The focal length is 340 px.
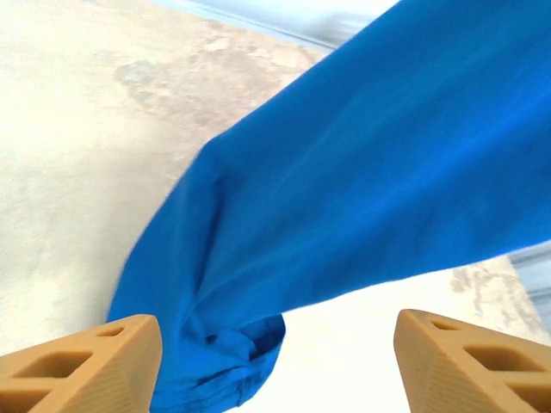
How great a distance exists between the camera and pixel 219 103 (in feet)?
1.43

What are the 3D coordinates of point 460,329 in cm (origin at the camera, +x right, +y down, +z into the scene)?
(4.4, 2.9, 7.7)

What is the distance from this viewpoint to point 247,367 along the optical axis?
258 mm

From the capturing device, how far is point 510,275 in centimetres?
60.9

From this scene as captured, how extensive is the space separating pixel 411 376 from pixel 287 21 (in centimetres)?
70.3

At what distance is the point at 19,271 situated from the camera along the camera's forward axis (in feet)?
0.83

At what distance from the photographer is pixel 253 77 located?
1.620 feet

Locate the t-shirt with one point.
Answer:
(362, 163)

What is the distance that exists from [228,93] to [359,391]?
1.287ft

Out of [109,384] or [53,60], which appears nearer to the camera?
[109,384]

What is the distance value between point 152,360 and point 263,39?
1.833 feet

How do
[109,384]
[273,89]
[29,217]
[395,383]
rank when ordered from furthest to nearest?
[273,89]
[395,383]
[29,217]
[109,384]

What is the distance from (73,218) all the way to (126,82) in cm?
17.6

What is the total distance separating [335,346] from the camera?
0.36 metres

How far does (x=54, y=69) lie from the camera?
13.45 inches

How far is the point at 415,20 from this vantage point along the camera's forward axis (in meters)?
0.13

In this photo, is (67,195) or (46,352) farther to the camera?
(67,195)

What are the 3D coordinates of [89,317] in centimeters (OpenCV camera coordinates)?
(-14.4, 8.9, 26.2)
